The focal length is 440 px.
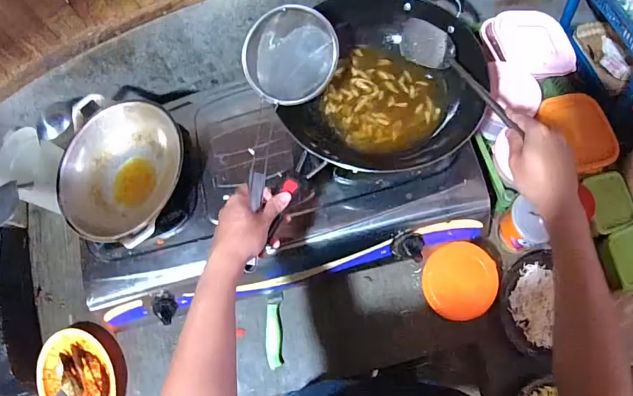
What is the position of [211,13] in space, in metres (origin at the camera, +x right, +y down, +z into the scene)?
(-0.175, -0.315, 0.667)

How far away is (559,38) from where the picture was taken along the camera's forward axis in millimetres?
752

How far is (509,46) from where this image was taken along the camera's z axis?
75.6 cm

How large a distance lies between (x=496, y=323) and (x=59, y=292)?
2.848 ft

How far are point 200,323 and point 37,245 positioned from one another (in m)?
0.68

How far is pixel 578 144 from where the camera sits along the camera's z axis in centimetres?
67.0

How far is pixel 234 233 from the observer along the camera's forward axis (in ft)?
1.58

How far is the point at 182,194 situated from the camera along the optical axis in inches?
27.39

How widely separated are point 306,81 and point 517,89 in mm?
373

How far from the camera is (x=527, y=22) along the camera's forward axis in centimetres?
76.9

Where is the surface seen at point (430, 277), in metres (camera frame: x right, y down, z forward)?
(0.179, 0.122, 0.659)

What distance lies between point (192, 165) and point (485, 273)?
509 mm

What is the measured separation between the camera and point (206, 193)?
2.280 feet

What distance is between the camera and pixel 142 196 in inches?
27.86

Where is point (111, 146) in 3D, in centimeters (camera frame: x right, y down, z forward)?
(-35.5, -10.3, 69.8)

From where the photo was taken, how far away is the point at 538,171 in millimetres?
396
